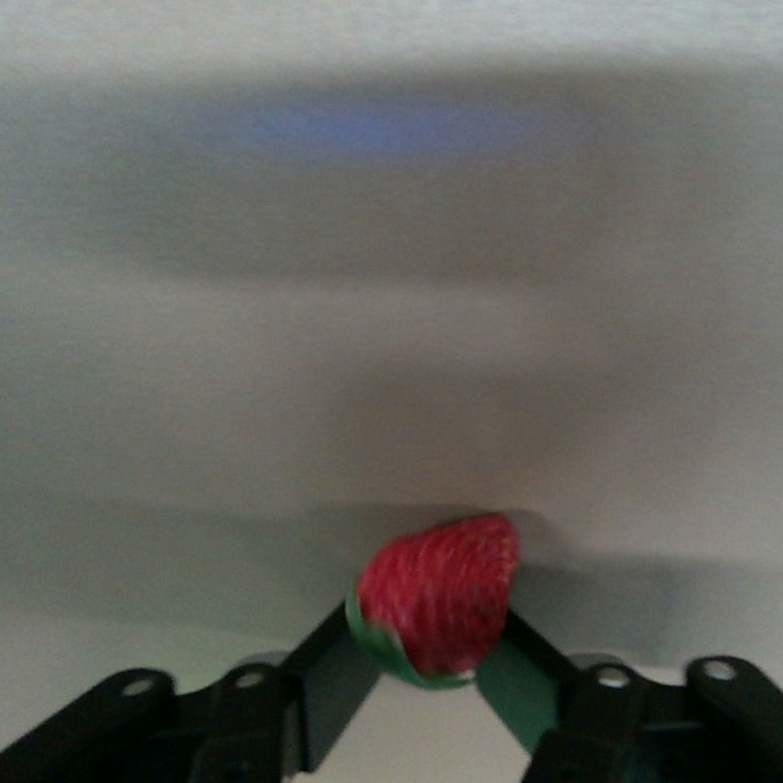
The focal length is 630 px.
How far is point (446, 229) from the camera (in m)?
0.107
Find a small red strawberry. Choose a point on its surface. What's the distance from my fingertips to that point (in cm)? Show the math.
Where the fingertips would meet: pixel (430, 623), depth ≈ 16.4 cm
Small red strawberry: pixel (426, 607), depth ≈ 11.9 cm
Ahead = object depth − fingertip depth = 11.9 − 16.4 = -4.5 cm
Right of the fingertips ≈ 0.2 cm
Down from the fingertips ≈ -2.0 cm
Distance = √(ahead² + right² + down²) = √((-4.5)² + 0.2² + (-2.0)²) = 4.9 cm
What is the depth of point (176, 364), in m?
0.126
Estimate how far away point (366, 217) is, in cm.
10.8
